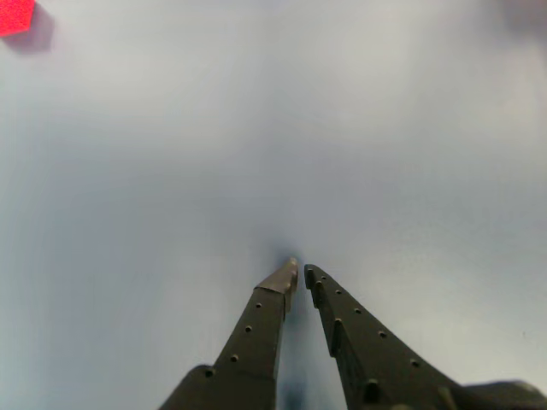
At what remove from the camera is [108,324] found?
4.81 inches

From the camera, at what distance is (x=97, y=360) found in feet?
0.394

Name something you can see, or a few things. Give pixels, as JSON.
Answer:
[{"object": "red cube", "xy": [16, 14]}]

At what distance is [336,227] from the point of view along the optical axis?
0.124 metres
